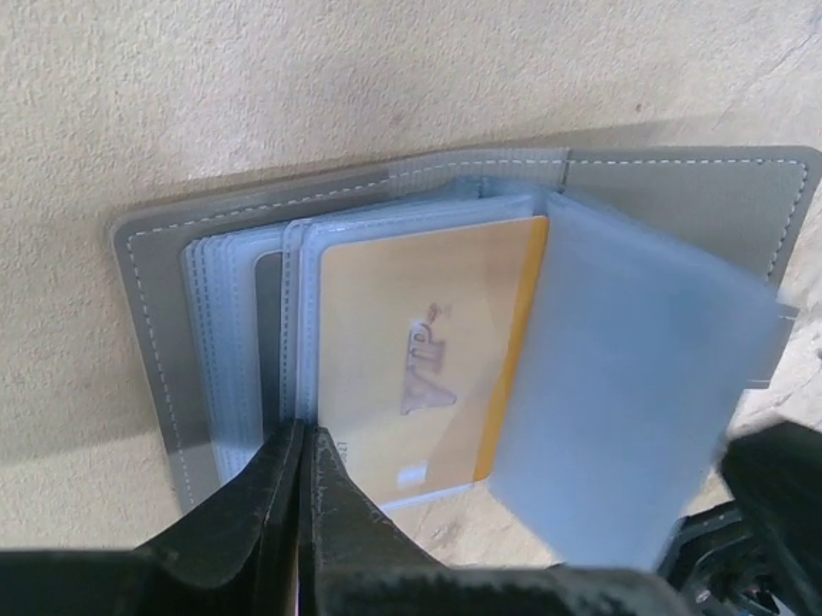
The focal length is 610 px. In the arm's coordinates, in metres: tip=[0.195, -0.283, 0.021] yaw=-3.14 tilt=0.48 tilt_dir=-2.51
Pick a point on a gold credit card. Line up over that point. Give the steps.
Gold credit card: pixel (425, 295)
Where the gripper would land: (283, 403)
Gap right in the image: about 0.027 m
Gap up in the image: about 0.037 m
Image right, in the arm's axes = (cos(yaw), sin(yaw)) = (cos(-3.14), sin(-3.14)) = (-1.000, -0.002)
Image up, in the arm's axes = (-sin(yaw), cos(yaw)) = (0.002, -1.000)
Move = gap right * image right + gap up * image up = 0.027 * (-1.000, -0.002) + 0.037 * (0.002, -1.000) = (-0.027, -0.037) m
New position = tip + move = (0.195, -0.283) + (-0.027, -0.037) = (0.168, -0.320) m
Length of the move = sqrt((-0.027)^2 + (-0.037)^2) = 0.046 m
Lined up before moving (within 0.02 m)? 0.046 >= 0.02, so no
